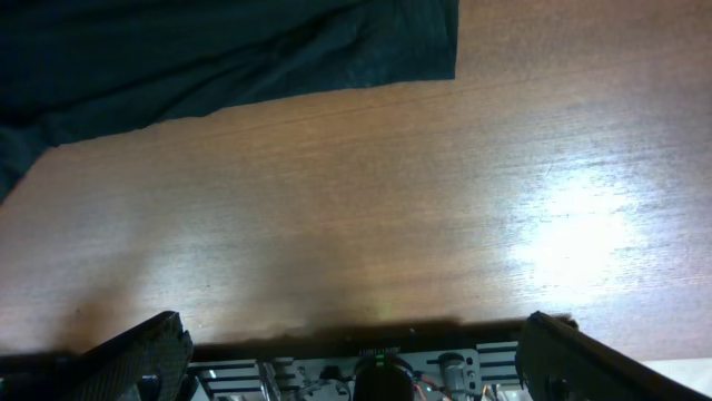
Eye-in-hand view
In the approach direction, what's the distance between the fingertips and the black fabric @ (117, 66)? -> 256 mm
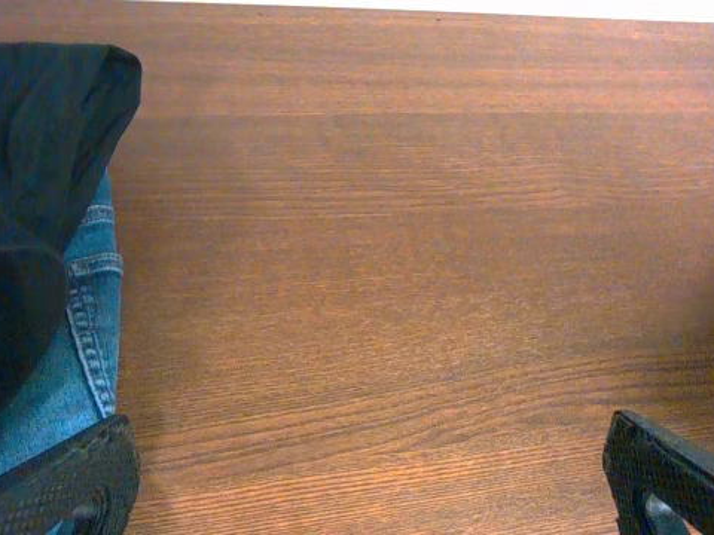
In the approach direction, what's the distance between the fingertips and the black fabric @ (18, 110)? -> 209 mm
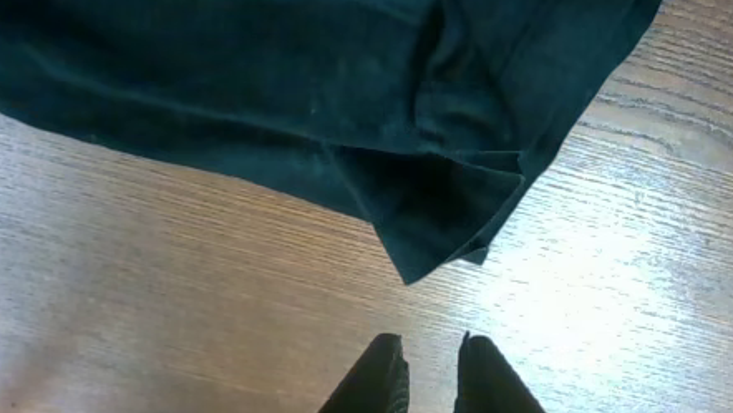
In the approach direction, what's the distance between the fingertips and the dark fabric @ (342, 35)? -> 112 mm
